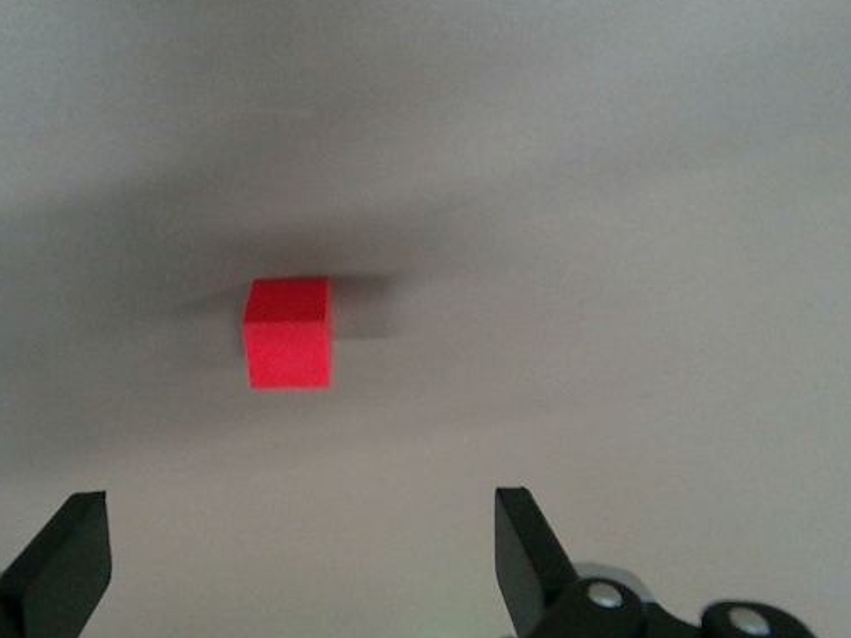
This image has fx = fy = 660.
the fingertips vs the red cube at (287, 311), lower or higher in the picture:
Lower.
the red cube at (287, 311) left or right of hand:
Left.
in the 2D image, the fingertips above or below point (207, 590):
Above.
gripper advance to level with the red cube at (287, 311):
0.118 metres.
